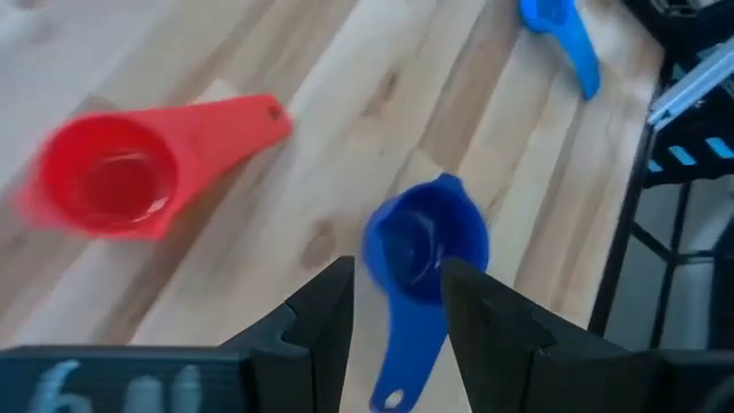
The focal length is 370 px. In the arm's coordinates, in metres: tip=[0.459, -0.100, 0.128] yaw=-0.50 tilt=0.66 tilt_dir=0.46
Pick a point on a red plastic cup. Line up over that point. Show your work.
Red plastic cup: pixel (126, 162)
Going straight down, the gripper lands at: (297, 275)
Error right in the image ≈ -0.096 m
Error up in the image ≈ 0.058 m
Image right, in the arm's axes = (cos(yaw), sin(yaw)) = (cos(-0.50), sin(-0.50)) = (0.878, -0.479)
Image up, in the arm's axes = (-sin(yaw), cos(yaw)) = (0.479, 0.878)
Move = error right * image right + error up * image up = -0.096 * (0.878, -0.479) + 0.058 * (0.479, 0.878) = (-0.057, 0.097) m
Goal = tip + move = (0.459, -0.100) + (-0.057, 0.097) = (0.402, -0.003) m
Length of the move = sqrt((-0.057)^2 + 0.097^2) = 0.113 m
Lined up before the move (within 0.02 m)? 0.113 >= 0.02, so no
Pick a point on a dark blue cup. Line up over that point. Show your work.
Dark blue cup: pixel (424, 228)
Going straight down, the gripper lands at: (297, 275)
Error right in the image ≈ 0.087 m
Error up in the image ≈ 0.033 m
Image right, in the arm's axes = (cos(yaw), sin(yaw)) = (cos(-0.50), sin(-0.50)) = (0.878, -0.479)
Image up, in the arm's axes = (-sin(yaw), cos(yaw)) = (0.479, 0.878)
Move = error right * image right + error up * image up = 0.087 * (0.878, -0.479) + 0.033 * (0.479, 0.878) = (0.092, -0.013) m
Goal = tip + move = (0.459, -0.100) + (0.092, -0.013) = (0.551, -0.113) m
Length of the move = sqrt(0.092^2 + (-0.013)^2) = 0.093 m
Lined up before the move (within 0.02 m)? 0.093 >= 0.02, so no
